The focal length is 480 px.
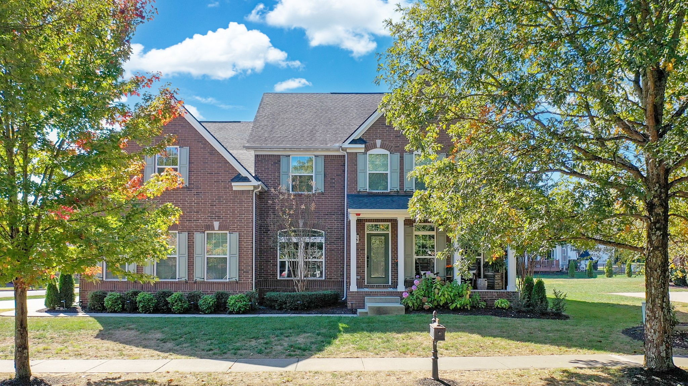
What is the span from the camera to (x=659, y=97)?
7.51 m

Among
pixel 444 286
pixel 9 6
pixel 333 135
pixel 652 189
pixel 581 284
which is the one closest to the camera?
pixel 9 6

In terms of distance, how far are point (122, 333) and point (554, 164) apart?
35.1 ft

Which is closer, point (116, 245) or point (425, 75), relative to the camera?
point (116, 245)

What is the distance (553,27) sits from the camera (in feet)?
25.5

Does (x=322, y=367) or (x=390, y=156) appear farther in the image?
(x=390, y=156)

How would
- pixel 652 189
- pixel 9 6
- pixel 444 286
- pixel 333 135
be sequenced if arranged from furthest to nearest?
pixel 333 135 → pixel 444 286 → pixel 652 189 → pixel 9 6

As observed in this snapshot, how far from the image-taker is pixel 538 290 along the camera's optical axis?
50.0 ft

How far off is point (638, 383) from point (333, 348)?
18.1ft

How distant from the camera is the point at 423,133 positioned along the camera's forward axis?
9.53 metres

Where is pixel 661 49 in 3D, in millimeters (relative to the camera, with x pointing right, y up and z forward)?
(4093, 1851, 6125)

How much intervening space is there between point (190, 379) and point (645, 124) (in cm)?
904

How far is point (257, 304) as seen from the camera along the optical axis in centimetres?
1612

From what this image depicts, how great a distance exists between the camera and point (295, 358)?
30.5ft

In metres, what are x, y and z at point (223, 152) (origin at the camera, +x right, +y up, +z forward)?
(-4.19, 1.42, 16.59)

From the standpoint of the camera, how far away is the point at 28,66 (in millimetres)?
6633

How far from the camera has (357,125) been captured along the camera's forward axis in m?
19.3

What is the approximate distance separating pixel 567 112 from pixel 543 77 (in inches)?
51.7

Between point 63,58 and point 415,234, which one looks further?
point 415,234

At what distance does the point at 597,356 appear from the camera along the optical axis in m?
9.52

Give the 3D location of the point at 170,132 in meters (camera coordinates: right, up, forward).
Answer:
(-6.07, 2.13, 16.67)

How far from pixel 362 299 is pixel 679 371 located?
9292 millimetres

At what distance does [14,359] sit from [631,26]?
11275 millimetres
